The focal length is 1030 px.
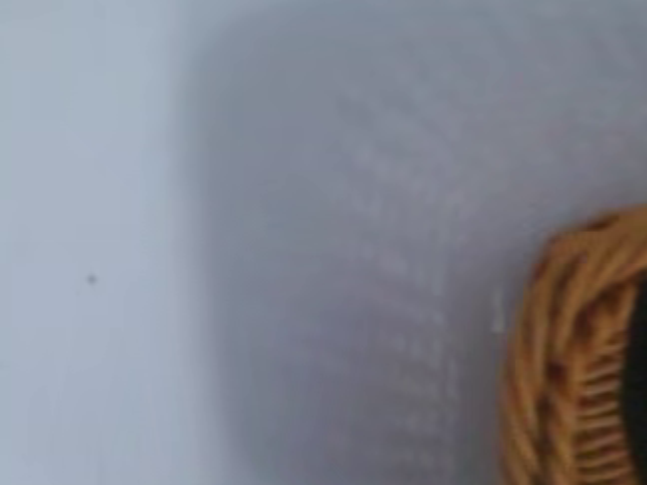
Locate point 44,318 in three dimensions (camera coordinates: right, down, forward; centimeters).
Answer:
(-7.4, 2.0, 27.5)

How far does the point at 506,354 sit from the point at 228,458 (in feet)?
0.27

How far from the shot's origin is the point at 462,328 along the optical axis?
0.29 meters

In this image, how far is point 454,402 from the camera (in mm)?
299

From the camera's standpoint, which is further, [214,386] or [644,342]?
[214,386]

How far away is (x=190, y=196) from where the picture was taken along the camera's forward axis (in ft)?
0.89

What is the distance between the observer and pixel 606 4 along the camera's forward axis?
0.27 meters

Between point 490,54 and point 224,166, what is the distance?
0.249ft

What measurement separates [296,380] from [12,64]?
0.11m

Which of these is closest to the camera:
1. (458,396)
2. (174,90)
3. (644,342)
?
(644,342)

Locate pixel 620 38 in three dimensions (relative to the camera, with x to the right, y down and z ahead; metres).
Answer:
(0.079, -0.054, 0.275)

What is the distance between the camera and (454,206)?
0.924 ft

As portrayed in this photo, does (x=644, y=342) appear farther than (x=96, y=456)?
No

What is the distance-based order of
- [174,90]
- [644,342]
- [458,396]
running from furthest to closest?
[458,396] → [174,90] → [644,342]

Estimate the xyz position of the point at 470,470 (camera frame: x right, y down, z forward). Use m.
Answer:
(0.042, 0.064, 0.305)

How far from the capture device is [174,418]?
0.947 ft

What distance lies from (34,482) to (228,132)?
0.362ft

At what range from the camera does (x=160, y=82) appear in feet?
0.85

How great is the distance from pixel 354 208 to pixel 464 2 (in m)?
0.06

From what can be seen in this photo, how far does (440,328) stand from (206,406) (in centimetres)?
6.8

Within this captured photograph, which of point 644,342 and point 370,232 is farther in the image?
point 370,232

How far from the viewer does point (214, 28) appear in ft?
0.85

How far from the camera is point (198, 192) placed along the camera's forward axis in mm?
270
